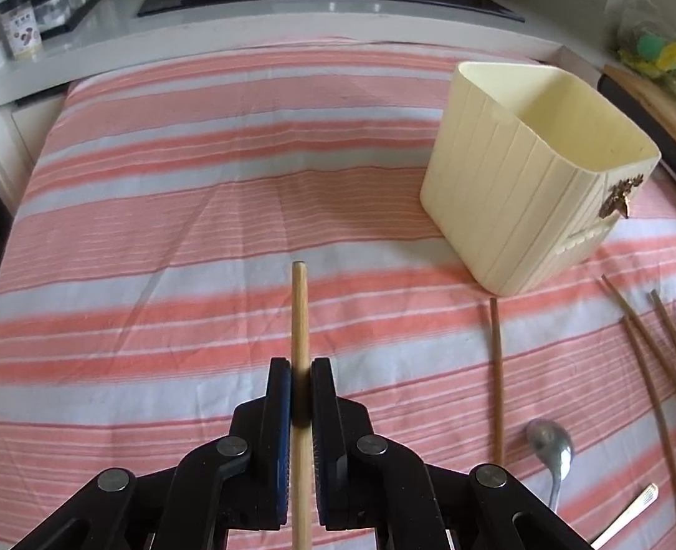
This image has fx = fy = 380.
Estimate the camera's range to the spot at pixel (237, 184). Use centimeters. 30.8 cm
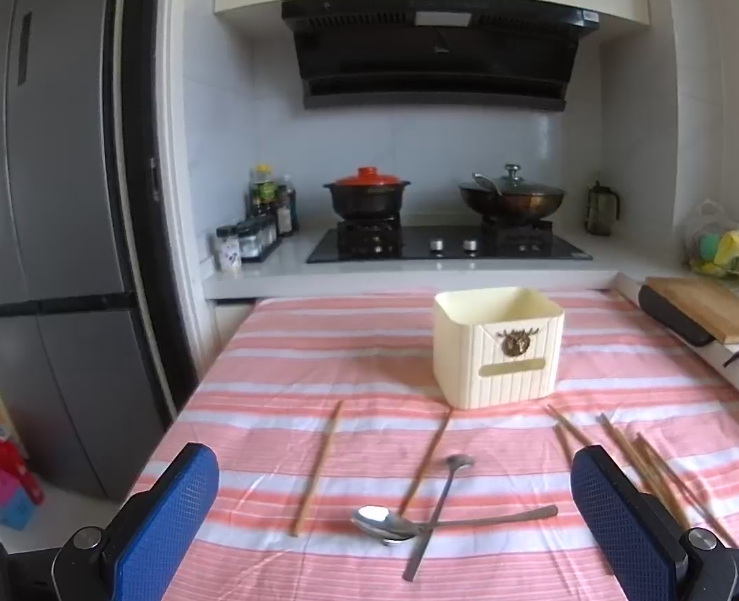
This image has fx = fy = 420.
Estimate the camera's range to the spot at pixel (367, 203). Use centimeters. 114.9 cm
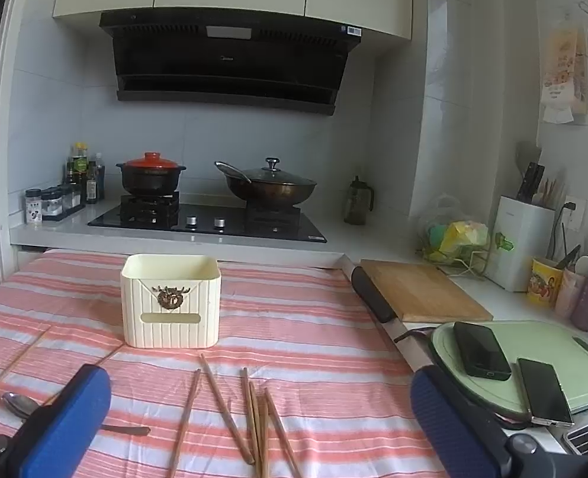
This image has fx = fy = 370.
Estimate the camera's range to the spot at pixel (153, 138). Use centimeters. 142.8 cm
